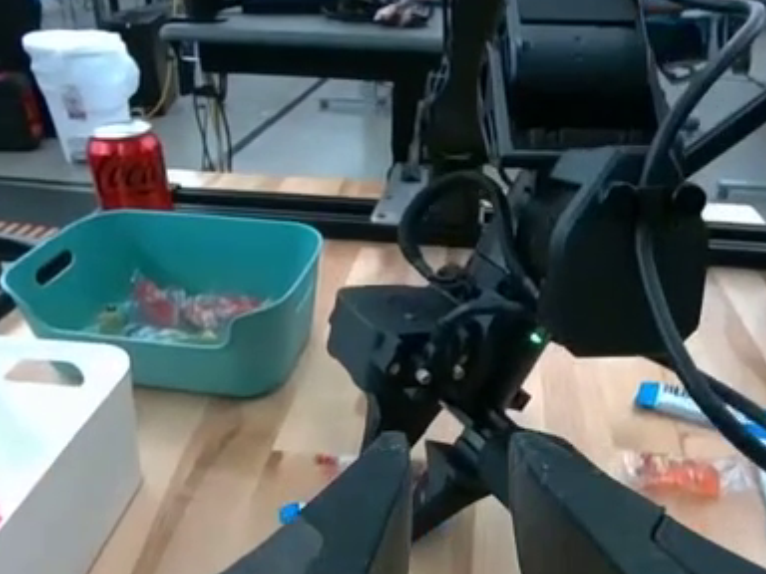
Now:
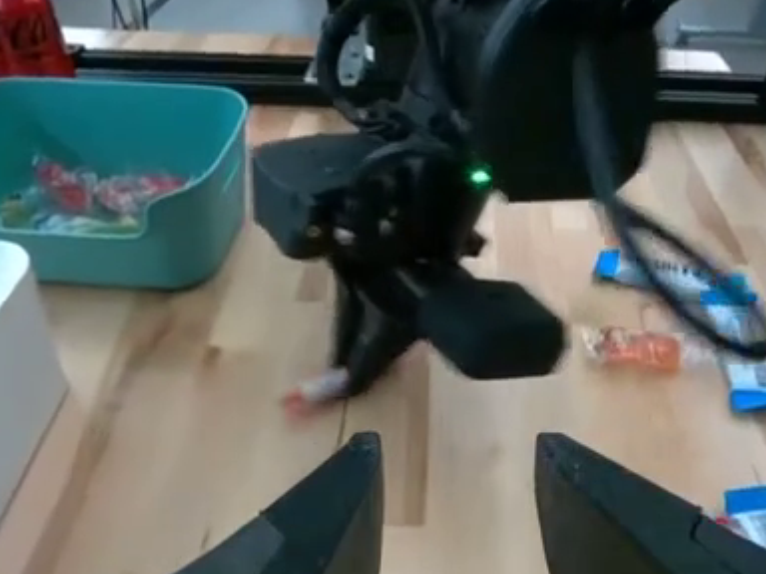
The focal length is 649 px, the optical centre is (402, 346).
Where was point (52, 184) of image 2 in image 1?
[146, 299]
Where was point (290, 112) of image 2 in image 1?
[355, 246]
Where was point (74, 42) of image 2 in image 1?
[173, 181]
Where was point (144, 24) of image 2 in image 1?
[228, 164]
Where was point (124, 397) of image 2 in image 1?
[192, 492]
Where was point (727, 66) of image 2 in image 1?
[761, 219]
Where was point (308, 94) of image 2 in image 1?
[373, 232]
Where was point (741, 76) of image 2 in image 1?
out of view
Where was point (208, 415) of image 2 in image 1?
[268, 514]
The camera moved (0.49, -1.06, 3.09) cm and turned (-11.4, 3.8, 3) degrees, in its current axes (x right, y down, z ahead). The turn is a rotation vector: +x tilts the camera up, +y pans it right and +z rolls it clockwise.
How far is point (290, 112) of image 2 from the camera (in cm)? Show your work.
Match in image 1: (355, 246)
Lens distortion: small
Corrected for the turn = (355, 246) rotated by (11.4, -3.8, -3) degrees = (299, 110)
Disparity in x = 299 - 290 = 9 px, too small to triangulate
Depth ~ 59.8 cm
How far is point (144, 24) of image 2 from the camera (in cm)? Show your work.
Match in image 1: (228, 164)
Lens distortion: small
Corrected for the turn = (228, 164) rotated by (11.4, -3.8, -3) degrees = (151, 20)
Disparity in x = 151 - 144 = 7 px, too small to triangulate
Depth ~ 105.8 cm
